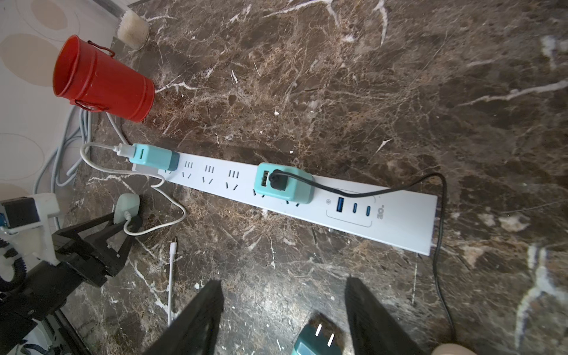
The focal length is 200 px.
If the wrist camera were remounted upside down, on which side of the marble would the gripper show up in its photos, right or left? Return JSON.
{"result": "right"}
Between the bucket at 95,82 and the image centre, which has the smaller pixel x-coordinate, the centre or the object? Return JSON.
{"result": "the object"}
Someone sees this photo reflected in a mirror. Which half, left or right, should they look at to find the marble? Return JSON.
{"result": "left"}
